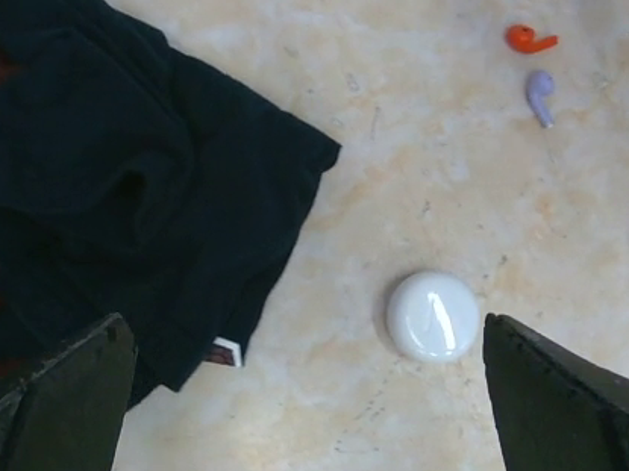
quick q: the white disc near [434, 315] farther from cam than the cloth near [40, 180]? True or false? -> True
